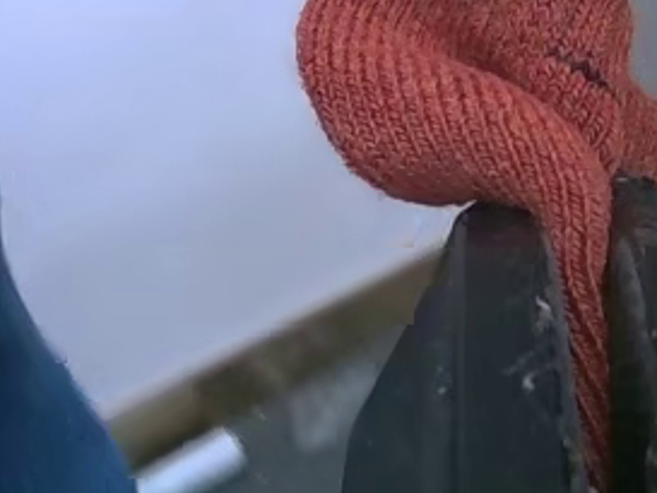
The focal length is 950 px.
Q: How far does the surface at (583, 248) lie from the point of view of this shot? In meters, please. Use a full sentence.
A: The surface at (583, 248) has a depth from the camera of 0.078 m.
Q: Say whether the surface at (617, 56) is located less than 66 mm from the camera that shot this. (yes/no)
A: no
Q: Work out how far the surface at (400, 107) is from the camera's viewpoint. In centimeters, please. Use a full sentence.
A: The camera is separated from the surface at (400, 107) by 8.5 cm.
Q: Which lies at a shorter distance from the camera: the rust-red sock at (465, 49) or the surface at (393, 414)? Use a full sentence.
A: When the rust-red sock at (465, 49) and the surface at (393, 414) are compared by distance to the camera, the closer is the surface at (393, 414).
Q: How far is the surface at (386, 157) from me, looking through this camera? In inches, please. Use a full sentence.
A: The distance between the lens and the surface at (386, 157) is 3.4 in.
